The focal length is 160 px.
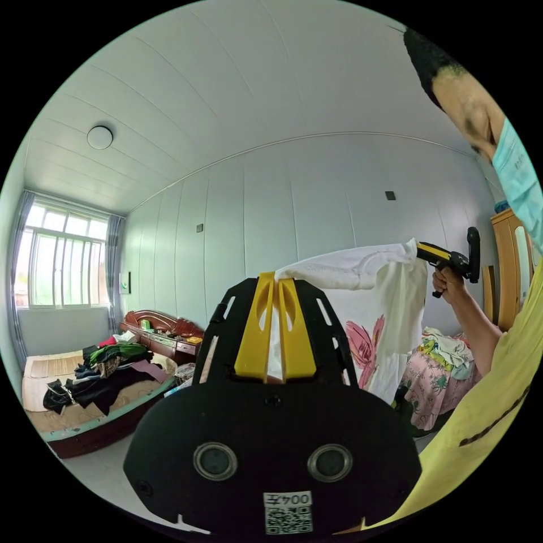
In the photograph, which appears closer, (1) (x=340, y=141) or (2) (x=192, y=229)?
(1) (x=340, y=141)

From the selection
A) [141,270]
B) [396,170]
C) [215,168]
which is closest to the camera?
[396,170]

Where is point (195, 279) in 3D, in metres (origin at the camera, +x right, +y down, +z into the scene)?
(-1.213, 0.053, 2.306)

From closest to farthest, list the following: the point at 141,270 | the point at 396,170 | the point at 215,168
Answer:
the point at 396,170, the point at 215,168, the point at 141,270

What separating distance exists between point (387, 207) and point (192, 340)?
3.256 metres

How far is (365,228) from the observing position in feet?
5.472

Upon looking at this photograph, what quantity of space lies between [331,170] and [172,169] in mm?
2666

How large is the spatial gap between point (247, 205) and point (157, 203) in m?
2.317

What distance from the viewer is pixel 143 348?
1.734 meters

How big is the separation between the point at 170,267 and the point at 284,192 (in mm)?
2261

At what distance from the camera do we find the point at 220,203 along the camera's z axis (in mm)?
2183

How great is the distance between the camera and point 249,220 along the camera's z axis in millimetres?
2047

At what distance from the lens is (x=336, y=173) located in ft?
5.668

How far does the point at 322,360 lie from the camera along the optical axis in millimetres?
64

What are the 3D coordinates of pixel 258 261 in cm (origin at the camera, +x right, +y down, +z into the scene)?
(-18.6, -18.7, 201.0)

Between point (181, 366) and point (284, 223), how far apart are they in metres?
2.512

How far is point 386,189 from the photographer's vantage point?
154.8 centimetres

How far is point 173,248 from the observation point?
2472mm

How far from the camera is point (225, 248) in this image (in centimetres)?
214.7

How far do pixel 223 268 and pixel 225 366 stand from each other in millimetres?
2208

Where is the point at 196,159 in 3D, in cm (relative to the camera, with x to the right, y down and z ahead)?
(-128.1, -194.7, 205.0)

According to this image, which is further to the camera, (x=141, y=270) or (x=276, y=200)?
(x=141, y=270)
